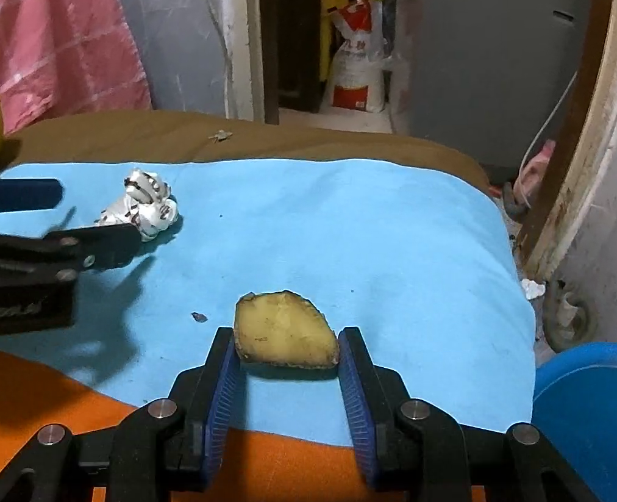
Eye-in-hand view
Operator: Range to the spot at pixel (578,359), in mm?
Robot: roughly 235 mm
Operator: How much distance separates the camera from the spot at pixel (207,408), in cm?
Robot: roughly 7.8 cm
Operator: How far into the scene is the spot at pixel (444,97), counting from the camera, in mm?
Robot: roughly 939 mm
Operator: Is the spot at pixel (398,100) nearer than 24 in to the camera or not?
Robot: no
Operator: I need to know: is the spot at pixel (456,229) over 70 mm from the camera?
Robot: yes
